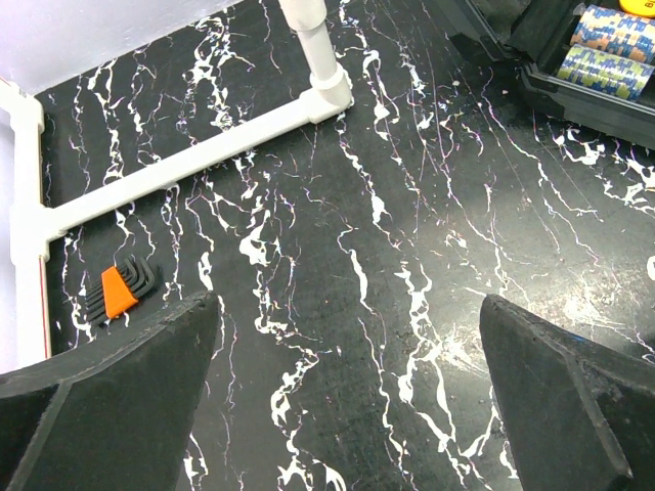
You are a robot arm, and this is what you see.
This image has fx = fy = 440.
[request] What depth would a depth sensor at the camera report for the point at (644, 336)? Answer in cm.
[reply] 31.0
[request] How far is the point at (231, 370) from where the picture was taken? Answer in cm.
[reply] 39.3
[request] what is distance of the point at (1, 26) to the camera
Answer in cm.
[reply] 54.0
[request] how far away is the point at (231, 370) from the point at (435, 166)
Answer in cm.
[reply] 26.2
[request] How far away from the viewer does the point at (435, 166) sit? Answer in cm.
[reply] 41.0
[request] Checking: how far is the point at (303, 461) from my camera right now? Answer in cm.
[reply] 34.8
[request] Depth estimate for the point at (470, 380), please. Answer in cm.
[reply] 33.4
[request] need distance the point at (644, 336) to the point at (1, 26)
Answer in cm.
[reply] 73.3
